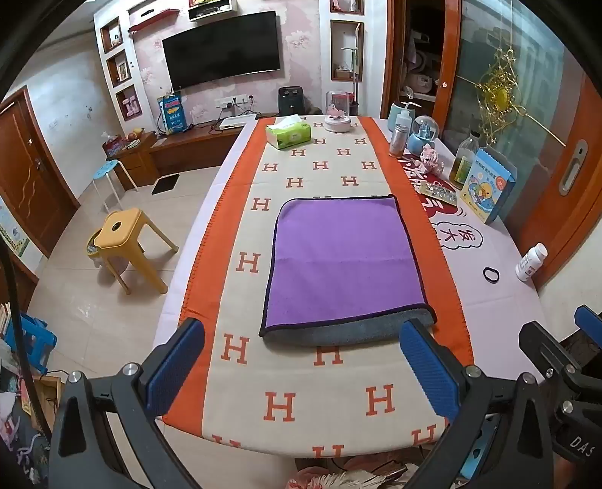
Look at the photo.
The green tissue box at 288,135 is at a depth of seven hundred thirty-two millimetres.
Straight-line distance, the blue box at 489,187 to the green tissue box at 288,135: six hundred forty-six millimetres.
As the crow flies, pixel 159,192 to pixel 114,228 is one thousand sixty-six millimetres.
